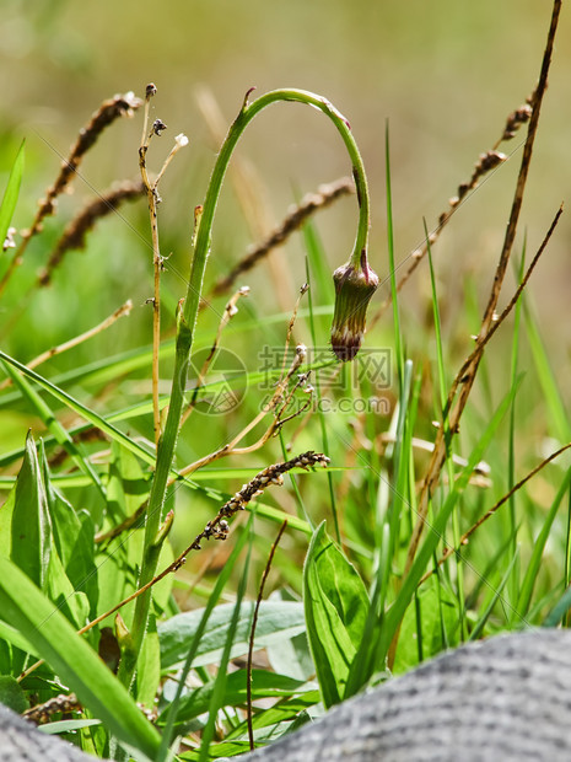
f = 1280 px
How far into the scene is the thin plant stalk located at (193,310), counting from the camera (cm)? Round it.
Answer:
Roughly 22 cm from the viewpoint.
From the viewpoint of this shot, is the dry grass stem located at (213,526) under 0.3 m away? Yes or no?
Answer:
yes
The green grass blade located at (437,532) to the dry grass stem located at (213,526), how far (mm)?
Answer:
Roughly 38 mm in a straight line.
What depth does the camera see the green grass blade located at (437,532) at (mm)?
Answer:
Its depth is about 219 mm.
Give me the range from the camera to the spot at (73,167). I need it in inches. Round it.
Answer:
Roughly 11 in from the viewpoint.
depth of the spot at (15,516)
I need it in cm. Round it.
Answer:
The camera is 23 cm from the spot at (15,516).
